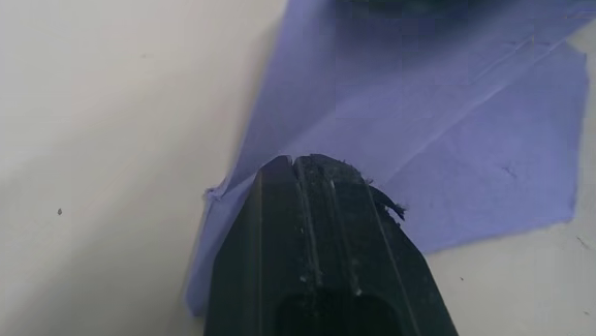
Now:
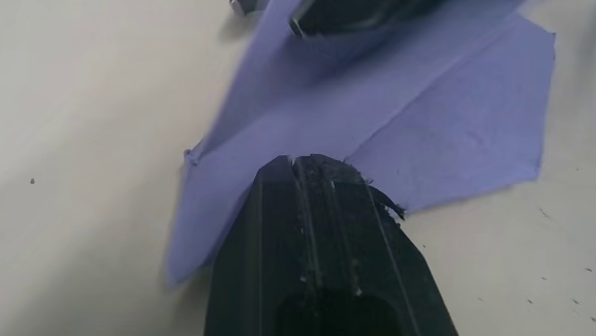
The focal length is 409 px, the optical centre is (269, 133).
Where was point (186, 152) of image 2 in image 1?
[208, 190]
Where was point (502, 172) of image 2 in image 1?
[531, 207]
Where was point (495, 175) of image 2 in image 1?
[523, 211]
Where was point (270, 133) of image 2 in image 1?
hidden
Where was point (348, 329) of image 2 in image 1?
on the gripper
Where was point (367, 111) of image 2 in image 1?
[392, 146]
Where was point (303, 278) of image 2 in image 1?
on the gripper
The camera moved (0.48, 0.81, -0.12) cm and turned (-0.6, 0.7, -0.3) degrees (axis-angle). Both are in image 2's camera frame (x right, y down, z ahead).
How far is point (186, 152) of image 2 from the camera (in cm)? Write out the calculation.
Match in image 1: (208, 190)
Lens distortion: small
Corrected for the turn = (208, 190) rotated by (0.6, -0.7, 0.3) degrees = (203, 185)
Parallax in y = 185 - 152 = 33 px
Pixels from centre = 185 - 133 = 52 px
Depth = (focal length * move down - pixels from centre * move ahead) / parallax = (409 * 0.81 - 52 * (-0.12)) / 33 = (331.29 - (-6.24)) / 33 = 337.53 / 33 = 10.2 cm
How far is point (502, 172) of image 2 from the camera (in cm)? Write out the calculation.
Match in image 1: (531, 207)
Lens distortion: small
Corrected for the turn = (531, 207) rotated by (0.6, -0.7, 0.3) degrees = (523, 203)
Parallax in y = 203 - 172 = 31 px
Pixels from centre = 203 - 133 = 70 px
Depth = (focal length * move down - pixels from centre * move ahead) / parallax = (409 * 0.81 - 70 * (-0.12)) / 31 = (331.29 - (-8.4)) / 31 = 339.69 / 31 = 11.0 cm
